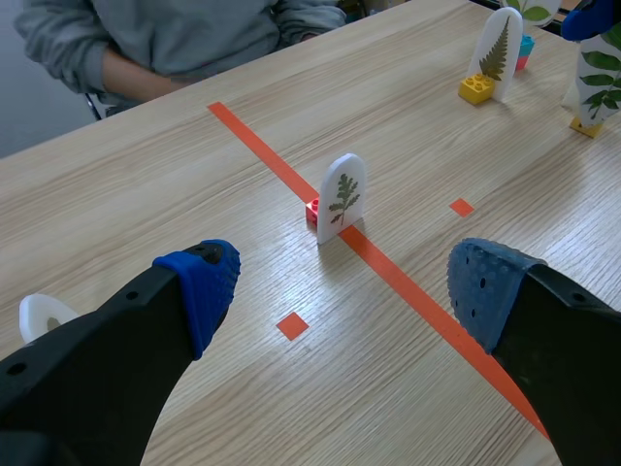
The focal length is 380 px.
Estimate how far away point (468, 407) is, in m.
0.282
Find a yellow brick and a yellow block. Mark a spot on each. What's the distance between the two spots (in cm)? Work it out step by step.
Yellow brick: pixel (475, 87), depth ≈ 49.7 cm
Yellow block: pixel (592, 131), depth ≈ 46.2 cm
Offset across the image ≈ 14.5 cm
Depth offset = 49.7 - 46.2 = 3.5 cm
Straight-line distance = sqrt(offset across the image^2 + depth offset^2) = sqrt(14.5^2 + 3.5^2) = 14.9 cm
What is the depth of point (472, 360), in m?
0.303
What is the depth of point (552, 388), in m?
0.087
